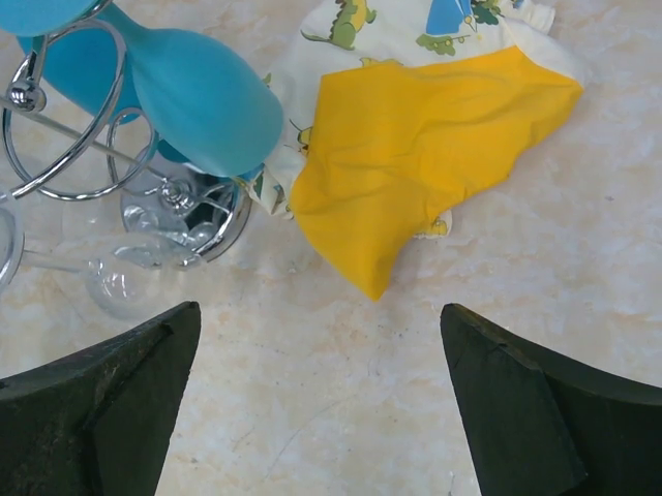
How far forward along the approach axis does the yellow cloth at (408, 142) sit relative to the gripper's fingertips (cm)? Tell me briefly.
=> 22.7 cm in the pointing direction.
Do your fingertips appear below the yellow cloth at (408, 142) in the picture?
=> Yes.
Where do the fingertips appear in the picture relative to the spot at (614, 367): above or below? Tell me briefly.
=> In the picture, the fingertips are above the spot at (614, 367).
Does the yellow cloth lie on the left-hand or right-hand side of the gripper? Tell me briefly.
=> My answer: right.
